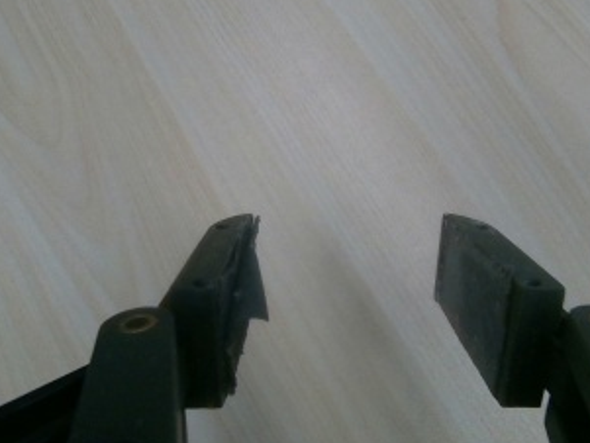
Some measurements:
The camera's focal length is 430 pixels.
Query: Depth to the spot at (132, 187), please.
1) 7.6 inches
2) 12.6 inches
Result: 1
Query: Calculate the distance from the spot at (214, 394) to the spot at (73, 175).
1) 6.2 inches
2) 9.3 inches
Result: 1
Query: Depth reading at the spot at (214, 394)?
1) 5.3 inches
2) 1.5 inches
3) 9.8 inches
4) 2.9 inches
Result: 4
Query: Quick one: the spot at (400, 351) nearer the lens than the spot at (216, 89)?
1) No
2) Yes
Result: 2
